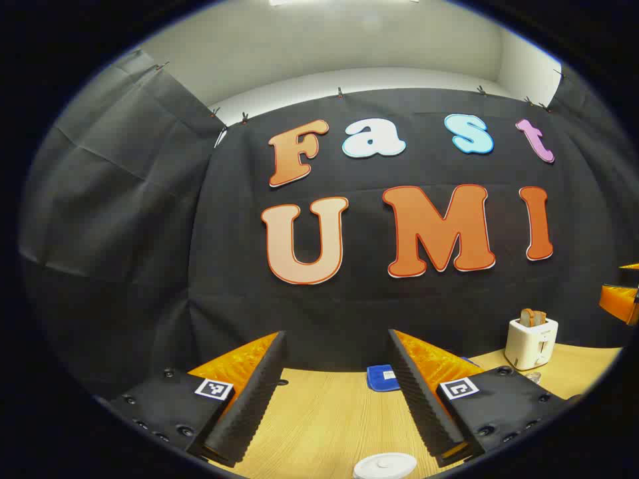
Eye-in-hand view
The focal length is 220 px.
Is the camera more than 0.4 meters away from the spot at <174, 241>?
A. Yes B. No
A
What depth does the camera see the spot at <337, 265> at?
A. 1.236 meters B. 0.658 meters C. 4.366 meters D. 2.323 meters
B
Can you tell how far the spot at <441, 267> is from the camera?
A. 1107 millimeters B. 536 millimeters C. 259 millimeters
B
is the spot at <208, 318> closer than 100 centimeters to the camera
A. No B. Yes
B
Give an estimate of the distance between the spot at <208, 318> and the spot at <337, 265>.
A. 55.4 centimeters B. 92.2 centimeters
A
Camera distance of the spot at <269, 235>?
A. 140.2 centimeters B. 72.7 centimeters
B
